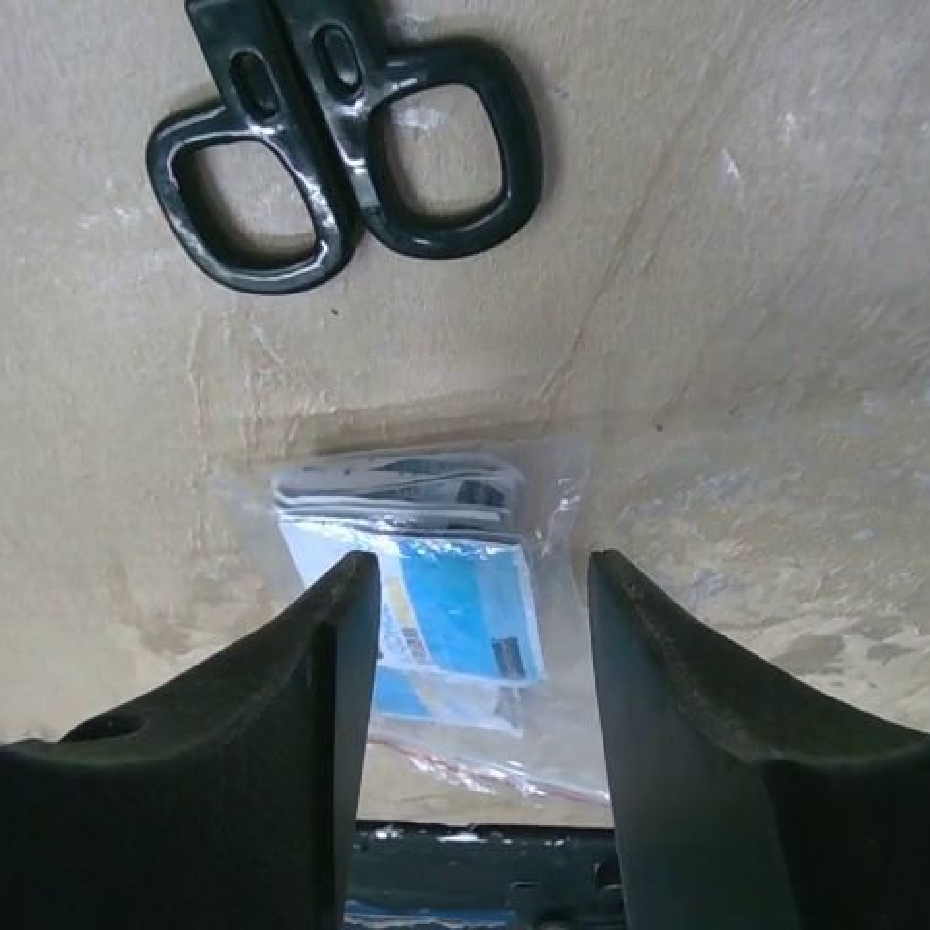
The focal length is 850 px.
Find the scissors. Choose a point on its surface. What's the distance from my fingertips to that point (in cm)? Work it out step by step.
Where the fingertips would meet: at (483, 565), depth: about 15.0 cm
Scissors: at (309, 68), depth: about 12.0 cm
Forward = object depth - fingertip depth = 12.0 - 15.0 = -3.0 cm
Right of the fingertips: about -2.5 cm
Down from the fingertips: about -7.4 cm
Distance = sqrt(forward^2 + right^2 + down^2) = sqrt((-3.0)^2 + (-2.5)^2 + (-7.4)^2) = 8.4 cm
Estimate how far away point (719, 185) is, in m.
0.130
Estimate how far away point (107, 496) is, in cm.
19.4
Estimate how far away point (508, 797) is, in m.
0.272
